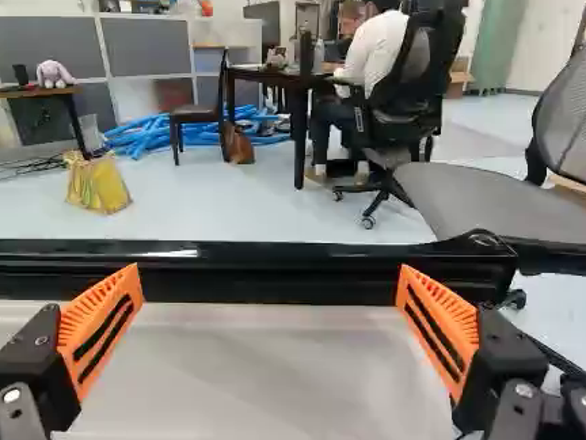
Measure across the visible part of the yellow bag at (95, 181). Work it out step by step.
Real size ≈ 33.1 cm
Edges: (69, 181), (122, 181)
Size in pixels = 122 − 69 = 53 px
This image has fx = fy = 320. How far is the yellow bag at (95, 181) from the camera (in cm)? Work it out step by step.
Distance from the camera = focal length × real size / size in pixels = 320 × 33.1 / 53 = 199.8 cm
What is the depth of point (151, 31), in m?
3.255
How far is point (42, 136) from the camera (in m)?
2.864
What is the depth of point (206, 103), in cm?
387.3
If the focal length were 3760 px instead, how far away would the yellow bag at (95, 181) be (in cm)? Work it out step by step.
Distance from the camera = focal length × real size / size in pixels = 3760 × 33.1 / 53 = 2348.2 cm
